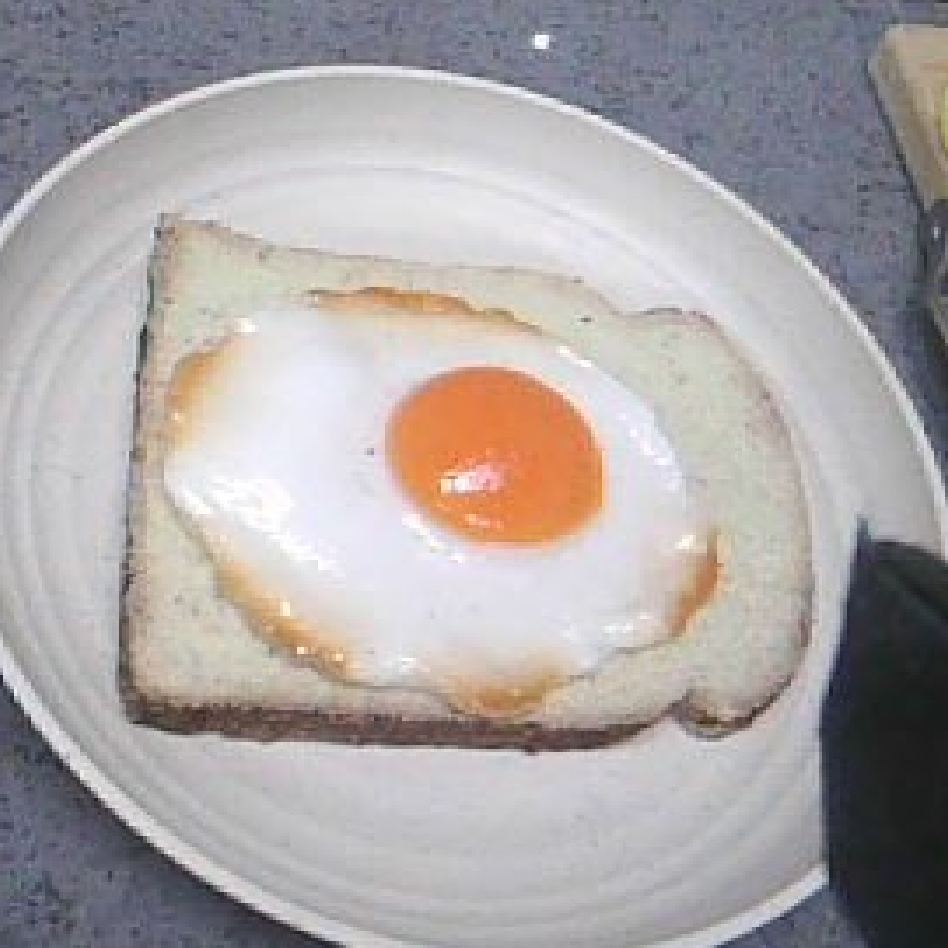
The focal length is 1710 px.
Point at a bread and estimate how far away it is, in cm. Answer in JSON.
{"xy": [197, 669], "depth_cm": 29.4}
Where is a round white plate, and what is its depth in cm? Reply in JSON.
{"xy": [634, 855], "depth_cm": 30.2}
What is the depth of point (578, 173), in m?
0.386
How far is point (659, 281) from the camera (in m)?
0.379
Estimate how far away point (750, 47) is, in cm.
45.5
